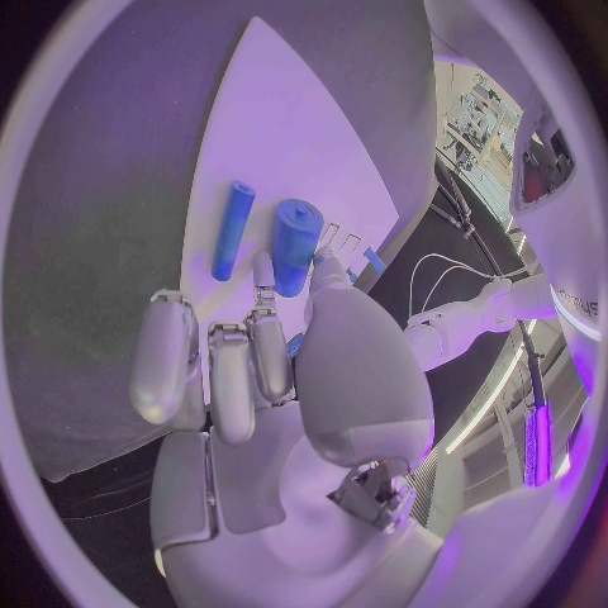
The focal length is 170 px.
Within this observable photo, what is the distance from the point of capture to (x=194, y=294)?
0.11 meters

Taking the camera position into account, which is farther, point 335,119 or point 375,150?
point 375,150

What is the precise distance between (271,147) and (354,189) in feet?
0.35

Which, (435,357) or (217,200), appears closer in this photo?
(217,200)

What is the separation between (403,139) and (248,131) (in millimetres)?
204

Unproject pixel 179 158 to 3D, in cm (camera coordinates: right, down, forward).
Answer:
(-5.9, -5.7, 6.1)

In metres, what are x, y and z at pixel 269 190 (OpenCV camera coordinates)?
(-0.019, -0.059, 0.102)

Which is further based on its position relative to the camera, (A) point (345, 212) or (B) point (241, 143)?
(A) point (345, 212)

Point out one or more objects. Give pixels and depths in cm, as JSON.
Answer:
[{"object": "thick blue cylinder", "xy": [295, 245], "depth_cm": 10.9}, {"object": "thin blue rod", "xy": [232, 229], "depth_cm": 8.5}]

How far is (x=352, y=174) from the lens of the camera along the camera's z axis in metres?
0.14

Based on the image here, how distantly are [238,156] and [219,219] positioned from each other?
32 millimetres

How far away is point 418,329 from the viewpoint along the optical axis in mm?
343

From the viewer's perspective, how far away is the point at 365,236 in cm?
25.6

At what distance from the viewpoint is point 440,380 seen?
823 millimetres

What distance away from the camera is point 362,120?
0.11m

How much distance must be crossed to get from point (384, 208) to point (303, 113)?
213mm

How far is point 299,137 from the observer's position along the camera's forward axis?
89 mm

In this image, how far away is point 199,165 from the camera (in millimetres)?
65
